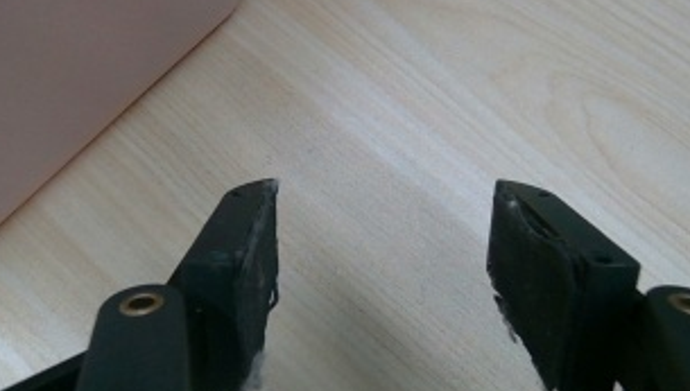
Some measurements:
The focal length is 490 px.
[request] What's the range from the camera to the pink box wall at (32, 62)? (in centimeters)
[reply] 11.4 centimeters
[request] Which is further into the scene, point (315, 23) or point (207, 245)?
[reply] Point (315, 23)
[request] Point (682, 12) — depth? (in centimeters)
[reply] 19.3 centimeters
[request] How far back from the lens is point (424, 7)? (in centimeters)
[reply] 18.2 centimeters
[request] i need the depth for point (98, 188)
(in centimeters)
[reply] 14.5 centimeters
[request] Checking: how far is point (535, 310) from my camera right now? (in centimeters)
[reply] 8.6 centimeters
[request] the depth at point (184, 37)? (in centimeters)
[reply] 15.3 centimeters
